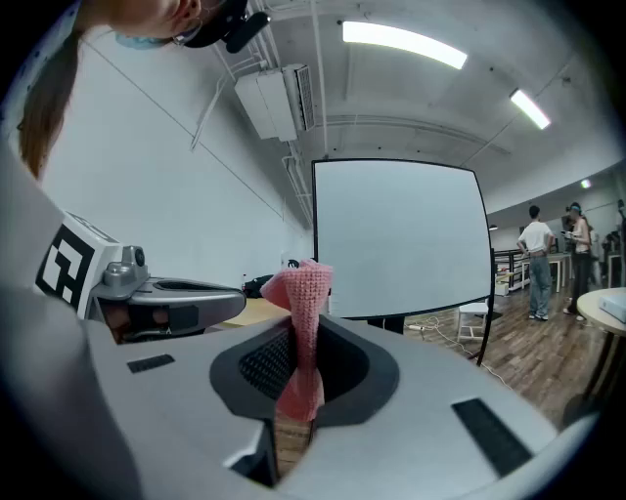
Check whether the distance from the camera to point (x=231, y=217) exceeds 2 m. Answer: no
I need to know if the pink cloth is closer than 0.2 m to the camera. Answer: yes
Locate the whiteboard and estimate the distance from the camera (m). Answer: (x=401, y=239), 0.72 m
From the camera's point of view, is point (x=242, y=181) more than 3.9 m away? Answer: no
